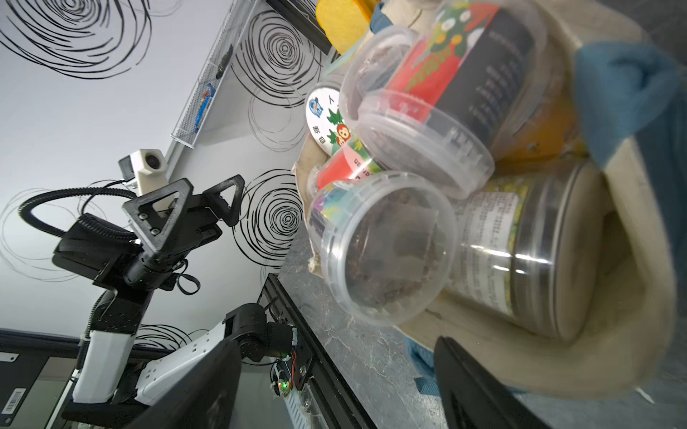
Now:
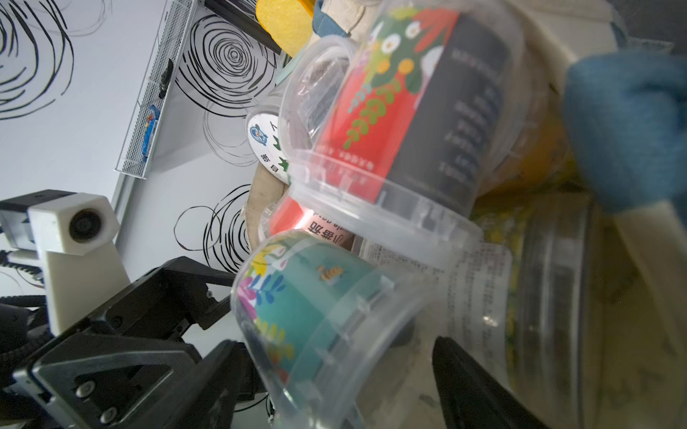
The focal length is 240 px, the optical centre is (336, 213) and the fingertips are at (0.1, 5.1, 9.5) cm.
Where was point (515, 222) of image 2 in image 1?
[524, 178]
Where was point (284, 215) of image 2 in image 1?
[333, 170]
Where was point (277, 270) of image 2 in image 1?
[337, 186]
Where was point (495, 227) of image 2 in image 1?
[509, 183]
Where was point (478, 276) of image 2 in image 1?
[490, 215]
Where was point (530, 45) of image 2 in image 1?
[552, 39]
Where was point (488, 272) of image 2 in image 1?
[498, 211]
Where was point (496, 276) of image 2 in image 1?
[504, 213]
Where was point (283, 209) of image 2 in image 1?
[331, 166]
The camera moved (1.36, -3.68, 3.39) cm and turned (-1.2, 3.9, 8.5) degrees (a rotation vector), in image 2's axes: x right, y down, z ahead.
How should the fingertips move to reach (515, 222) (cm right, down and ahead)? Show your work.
In image 1: (524, 178)
Lens distortion: small
With the camera's turn undone = (524, 178) rotated by (1.2, -3.9, -8.5) degrees = (493, 150)
Disparity in y = 150 - 222 = -72 px
Pixels from centre = 150 - 213 = -63 px
Depth = (focal length * move down - pixels from centre * move ahead) / disparity = (240 * (-3.68) - (-63) * 3.39) / (-72) = (-883.2 - (-213.57)) / (-72) = -669.63 / (-72) = 9.3 cm
Right of the camera = (x - centre x) * depth / focal length = (515 - 336) * 9.3 / 240 = 6.9 cm
Down from the camera = (y - centre y) * depth / focal length = (222 - 213) * 9.3 / 240 = 0.3 cm
Offset = (right, down, depth) - fingertips = (6.9, 0.3, 9.3) - (0.1, 5.1, 9.5) = (6.8, -4.8, -0.2) cm
Is that point where the fingertips would close? no
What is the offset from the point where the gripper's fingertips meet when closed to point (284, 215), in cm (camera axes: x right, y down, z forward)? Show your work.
In image 1: (333, 170)
Lens distortion: small
With the camera's turn undone = (333, 170) rotated by (1.2, -3.9, -8.5) degrees = (310, 167)
Disparity in y = 167 - 215 = -48 px
Pixels from centre = 167 - 213 = -46 px
Depth = (focal length * move down - pixels from centre * move ahead) / disparity = (240 * (-3.68) - (-46) * 3.39) / (-48) = (-883.2 - (-155.94)) / (-48) = -727.26 / (-48) = 15.2 cm
Right of the camera = (x - centre x) * depth / focal length = (284 - 336) * 15.2 / 240 = -3.3 cm
Down from the camera = (y - centre y) * depth / focal length = (215 - 213) * 15.2 / 240 = 0.1 cm
Offset = (right, down, depth) - fingertips = (-3.3, 0.1, 15.2) - (0.1, 5.1, 9.5) = (-3.4, -5.0, 5.7) cm
Is that point where the fingertips would close? no
